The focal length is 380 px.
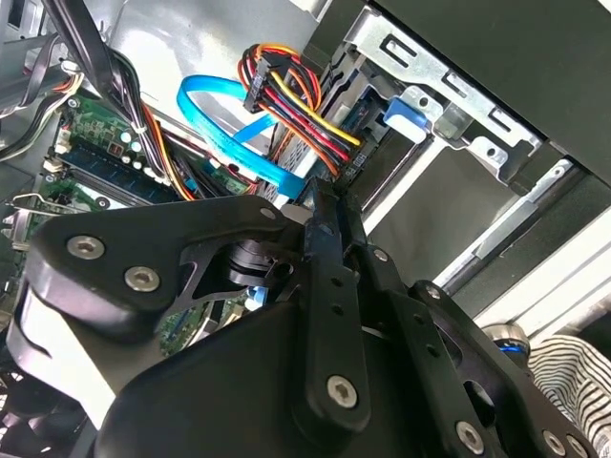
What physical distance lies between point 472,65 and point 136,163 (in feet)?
0.827

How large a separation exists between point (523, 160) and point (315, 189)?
0.079 meters

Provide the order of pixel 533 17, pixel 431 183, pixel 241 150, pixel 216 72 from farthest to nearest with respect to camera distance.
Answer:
1. pixel 216 72
2. pixel 431 183
3. pixel 241 150
4. pixel 533 17

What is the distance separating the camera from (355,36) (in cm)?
11.9

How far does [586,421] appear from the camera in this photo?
0.647 metres

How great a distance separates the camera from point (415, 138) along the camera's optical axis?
0.144 m

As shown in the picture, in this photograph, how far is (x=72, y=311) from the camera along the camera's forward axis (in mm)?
66

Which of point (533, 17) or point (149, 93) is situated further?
point (149, 93)

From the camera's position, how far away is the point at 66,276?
6.4 centimetres

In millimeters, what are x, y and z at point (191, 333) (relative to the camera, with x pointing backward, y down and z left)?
(-312, 88, 93)

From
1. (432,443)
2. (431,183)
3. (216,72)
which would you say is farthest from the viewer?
(216,72)

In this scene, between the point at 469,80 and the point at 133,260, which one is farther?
the point at 469,80

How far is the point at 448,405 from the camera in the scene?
0.069 m

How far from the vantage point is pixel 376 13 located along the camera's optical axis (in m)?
0.114

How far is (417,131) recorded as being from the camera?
14.2cm

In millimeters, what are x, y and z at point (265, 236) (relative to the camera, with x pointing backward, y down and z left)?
(-109, 3, 11)

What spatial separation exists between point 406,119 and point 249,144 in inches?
7.30

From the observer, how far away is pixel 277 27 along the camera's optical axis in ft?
0.876

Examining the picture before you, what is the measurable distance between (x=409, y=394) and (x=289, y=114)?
0.363 ft

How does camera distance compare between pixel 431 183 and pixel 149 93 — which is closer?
pixel 431 183

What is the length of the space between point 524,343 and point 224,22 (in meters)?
0.440

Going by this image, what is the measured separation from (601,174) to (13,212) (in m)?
0.375

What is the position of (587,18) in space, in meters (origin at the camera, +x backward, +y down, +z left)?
(-0.111, -0.062, -0.084)
